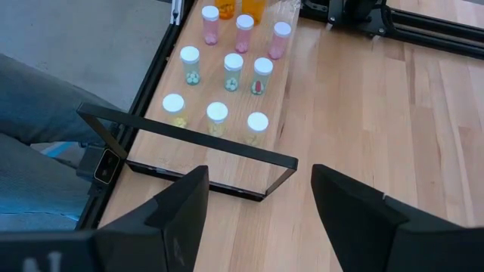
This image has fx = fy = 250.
<question>Which horizontal way, in image terms, does the small pink medicine bottle at (281, 35) need to be moved to align with the gripper?</question>
<answer>Left</answer>
<question>Would moving the gripper ahead by 470 mm carry its fingertips past the small pink medicine bottle at (281, 35)? Reply YES or NO.</question>
<answer>YES</answer>
<question>Would the gripper's fingertips need to travel more than 200 mm in a straight line to reach the orange bottle at (255, 10)? Reply YES or NO.</question>
<answer>YES</answer>
